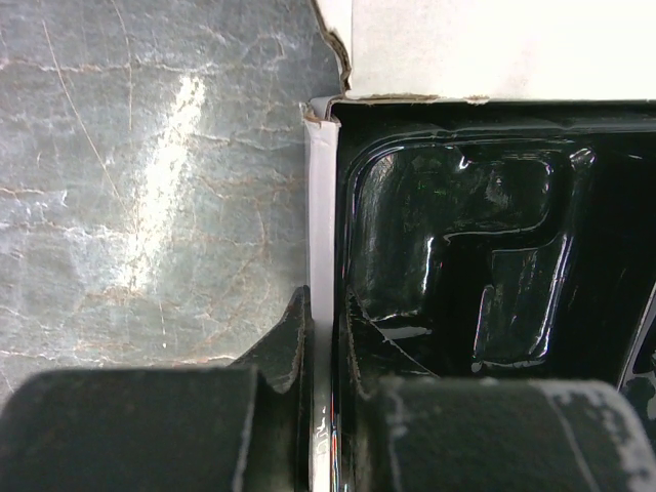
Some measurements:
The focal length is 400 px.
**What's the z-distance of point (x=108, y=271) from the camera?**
0.158 metres

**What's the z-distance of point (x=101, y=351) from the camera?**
0.171 metres

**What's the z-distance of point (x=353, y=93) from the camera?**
0.142 metres

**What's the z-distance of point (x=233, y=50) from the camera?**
0.136 metres

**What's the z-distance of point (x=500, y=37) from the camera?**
0.140 metres

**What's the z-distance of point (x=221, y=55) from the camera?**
0.136 metres

